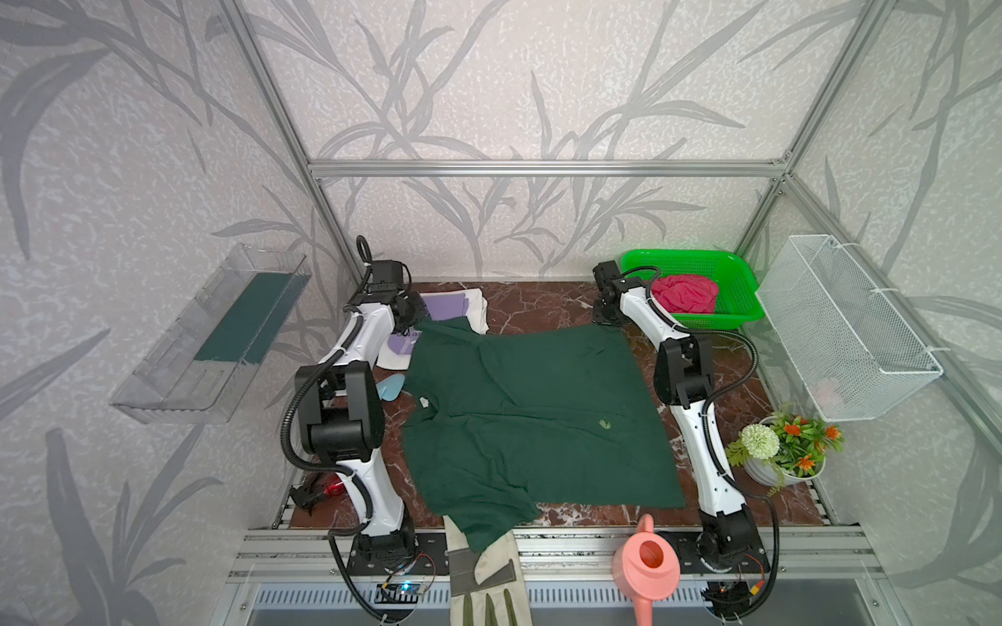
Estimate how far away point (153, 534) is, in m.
0.589
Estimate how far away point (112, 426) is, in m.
0.535
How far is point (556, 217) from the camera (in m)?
1.118
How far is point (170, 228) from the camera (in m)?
0.620
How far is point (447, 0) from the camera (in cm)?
73.5
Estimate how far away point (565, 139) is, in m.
0.947
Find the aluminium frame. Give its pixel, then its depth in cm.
(803, 555), 76.6 cm
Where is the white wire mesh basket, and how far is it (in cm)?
(873, 367), 61.2 cm
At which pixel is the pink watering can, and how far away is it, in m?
(646, 567), 0.635 m
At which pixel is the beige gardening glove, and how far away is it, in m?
(488, 587), 0.711 m
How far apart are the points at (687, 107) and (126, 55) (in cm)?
100.7
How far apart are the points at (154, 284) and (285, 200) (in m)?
0.398
